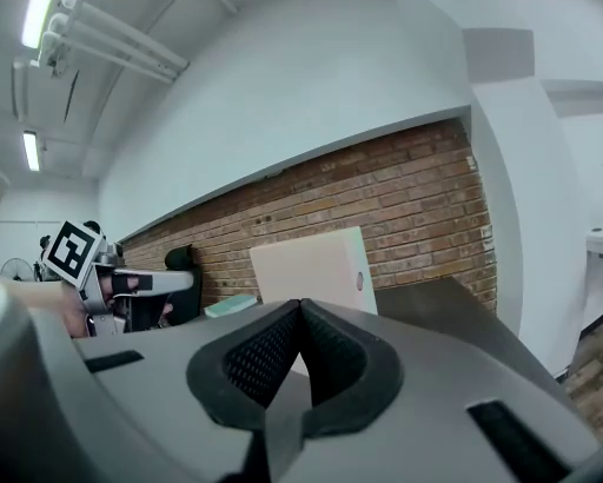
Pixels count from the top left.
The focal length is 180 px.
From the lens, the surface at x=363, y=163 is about 0.73 m away.
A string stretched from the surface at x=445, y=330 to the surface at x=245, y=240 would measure 1.01 m.
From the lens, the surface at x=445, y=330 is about 0.37 m away.
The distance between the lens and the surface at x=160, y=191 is 1.22 m.
